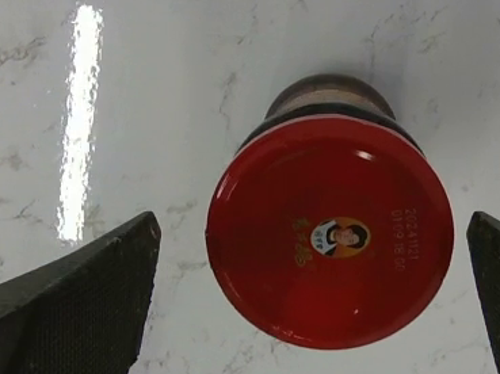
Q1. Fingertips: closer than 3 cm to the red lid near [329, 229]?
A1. Yes.

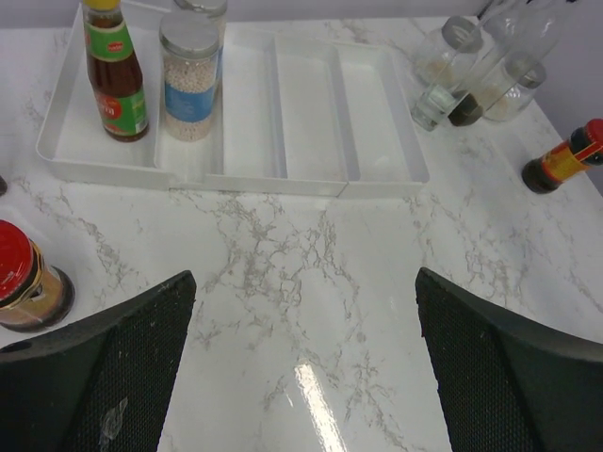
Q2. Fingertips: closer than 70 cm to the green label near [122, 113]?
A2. Yes.

